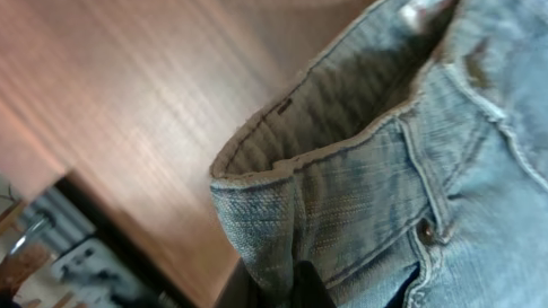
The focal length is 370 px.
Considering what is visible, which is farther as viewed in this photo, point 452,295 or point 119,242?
point 119,242

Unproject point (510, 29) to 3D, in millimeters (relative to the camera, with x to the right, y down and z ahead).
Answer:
(128, -67, 193)

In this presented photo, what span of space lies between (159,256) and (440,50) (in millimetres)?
278

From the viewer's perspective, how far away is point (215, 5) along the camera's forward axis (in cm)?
22.8

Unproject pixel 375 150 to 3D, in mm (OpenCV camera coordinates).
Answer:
(53, -2, 192)

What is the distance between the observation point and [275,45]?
0.23 meters

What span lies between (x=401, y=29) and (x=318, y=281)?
0.17 m

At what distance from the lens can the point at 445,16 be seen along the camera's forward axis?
197mm

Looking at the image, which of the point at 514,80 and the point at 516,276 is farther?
the point at 516,276

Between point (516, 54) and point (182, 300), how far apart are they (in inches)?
12.81

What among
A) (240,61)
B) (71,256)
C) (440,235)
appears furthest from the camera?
(71,256)

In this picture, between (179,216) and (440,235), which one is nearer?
(440,235)

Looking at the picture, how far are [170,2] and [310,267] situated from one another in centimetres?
20.6

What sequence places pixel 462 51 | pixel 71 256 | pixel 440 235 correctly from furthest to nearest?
pixel 71 256 → pixel 440 235 → pixel 462 51

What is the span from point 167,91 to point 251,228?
0.20 meters

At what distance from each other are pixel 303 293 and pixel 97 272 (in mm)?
303

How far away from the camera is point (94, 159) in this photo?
0.30 metres

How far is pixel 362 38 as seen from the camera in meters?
0.21

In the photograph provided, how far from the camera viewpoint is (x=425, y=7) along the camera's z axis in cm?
19.8

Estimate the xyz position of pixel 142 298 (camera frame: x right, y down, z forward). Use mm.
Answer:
(-112, 124, 318)

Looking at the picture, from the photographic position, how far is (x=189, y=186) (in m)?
0.29

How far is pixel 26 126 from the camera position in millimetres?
295

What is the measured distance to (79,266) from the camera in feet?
1.05
